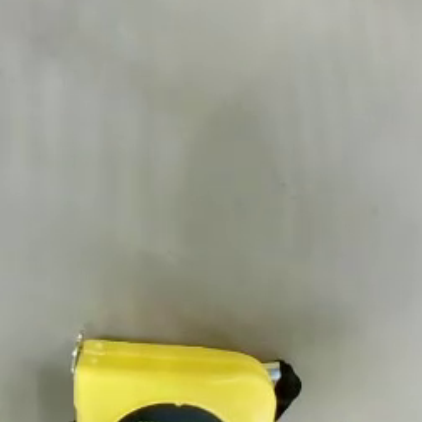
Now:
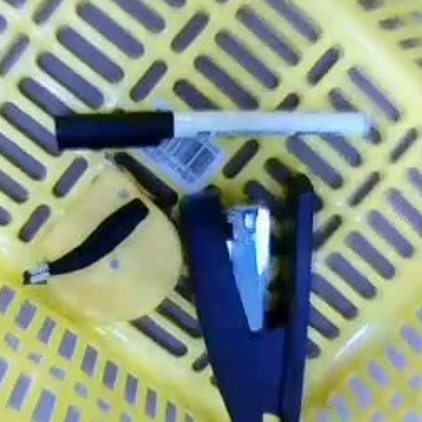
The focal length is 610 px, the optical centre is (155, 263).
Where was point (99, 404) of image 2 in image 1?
out of view
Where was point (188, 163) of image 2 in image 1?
out of view
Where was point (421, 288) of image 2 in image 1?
out of view
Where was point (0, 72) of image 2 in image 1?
out of view
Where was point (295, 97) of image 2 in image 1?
out of view
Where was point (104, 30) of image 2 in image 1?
out of view
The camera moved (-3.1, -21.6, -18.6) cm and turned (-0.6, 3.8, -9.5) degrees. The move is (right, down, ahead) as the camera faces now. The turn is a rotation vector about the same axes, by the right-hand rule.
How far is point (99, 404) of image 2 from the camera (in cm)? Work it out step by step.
In image 1: out of view, so can't triangulate
Depth by eye ≈ 25.1 cm
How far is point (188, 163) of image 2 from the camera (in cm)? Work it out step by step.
In image 1: out of view, so can't triangulate
Depth by eye ≈ 26.3 cm
